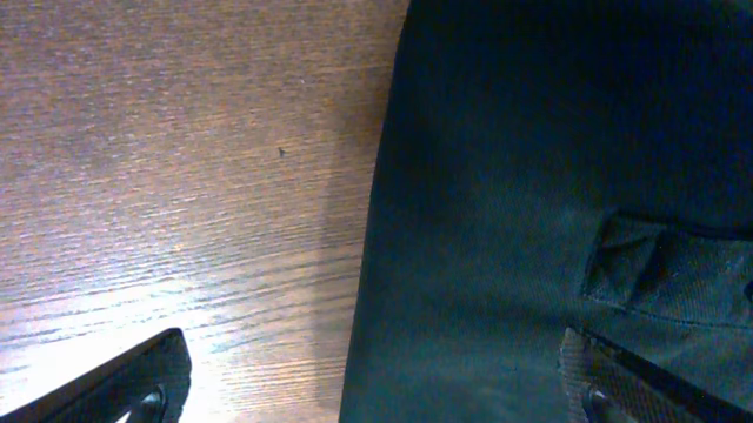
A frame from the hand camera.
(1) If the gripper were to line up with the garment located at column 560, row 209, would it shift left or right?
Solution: Right, as far as I can tell.
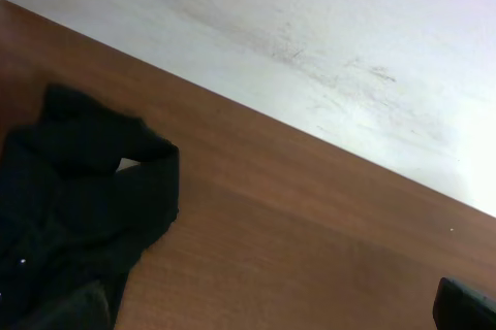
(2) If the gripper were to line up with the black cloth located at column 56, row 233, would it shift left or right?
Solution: Left, as far as I can tell.
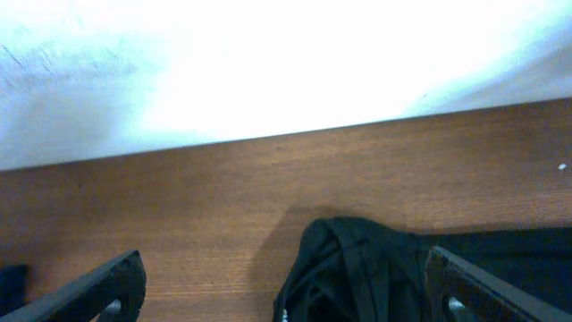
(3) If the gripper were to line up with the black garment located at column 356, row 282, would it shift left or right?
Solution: Right, as far as I can tell.
